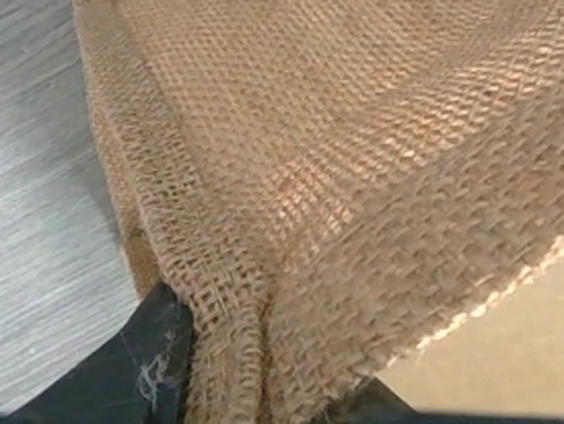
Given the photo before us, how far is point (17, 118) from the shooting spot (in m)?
0.305

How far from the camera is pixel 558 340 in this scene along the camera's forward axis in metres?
0.300

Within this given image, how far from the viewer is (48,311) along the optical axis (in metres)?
0.353

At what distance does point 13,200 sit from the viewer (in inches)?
12.63

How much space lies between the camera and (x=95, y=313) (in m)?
0.361

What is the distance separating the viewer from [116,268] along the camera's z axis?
35.2 cm

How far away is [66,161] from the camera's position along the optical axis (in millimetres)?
320

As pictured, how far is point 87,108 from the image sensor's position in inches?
12.28
